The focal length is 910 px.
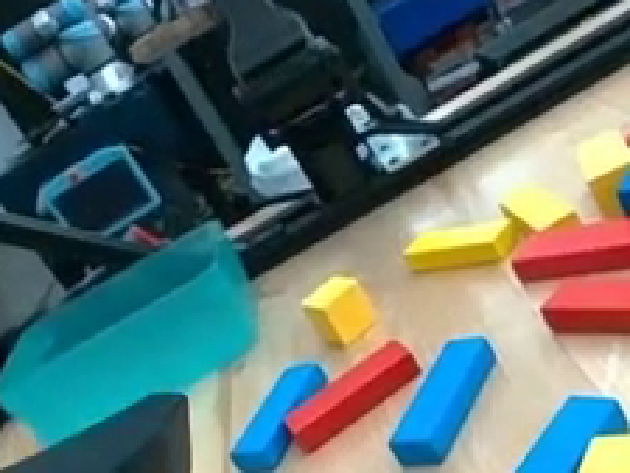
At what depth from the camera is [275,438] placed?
48.2 centimetres

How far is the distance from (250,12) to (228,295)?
23.5 centimetres

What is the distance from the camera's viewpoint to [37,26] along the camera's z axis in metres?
2.85

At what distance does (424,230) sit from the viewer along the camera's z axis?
2.152 ft

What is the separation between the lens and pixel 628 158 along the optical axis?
0.51 m

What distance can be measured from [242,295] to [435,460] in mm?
277

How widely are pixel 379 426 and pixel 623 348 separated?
129 millimetres

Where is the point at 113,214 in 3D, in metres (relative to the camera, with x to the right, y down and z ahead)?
(-0.625, -0.066, 2.863)

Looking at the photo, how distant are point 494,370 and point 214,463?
6.89 inches

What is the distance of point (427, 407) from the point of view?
1.391ft

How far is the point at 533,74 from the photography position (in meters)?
0.79

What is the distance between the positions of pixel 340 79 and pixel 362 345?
0.26 m

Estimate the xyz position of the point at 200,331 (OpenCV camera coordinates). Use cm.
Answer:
(-7.9, 6.7, 63.1)

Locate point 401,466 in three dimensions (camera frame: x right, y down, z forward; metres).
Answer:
(0.041, 0.108, 0.419)

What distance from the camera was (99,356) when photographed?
0.63 meters

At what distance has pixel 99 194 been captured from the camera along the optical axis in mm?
2841

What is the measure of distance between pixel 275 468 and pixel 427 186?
32.6 centimetres

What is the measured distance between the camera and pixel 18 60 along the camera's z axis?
288.6cm
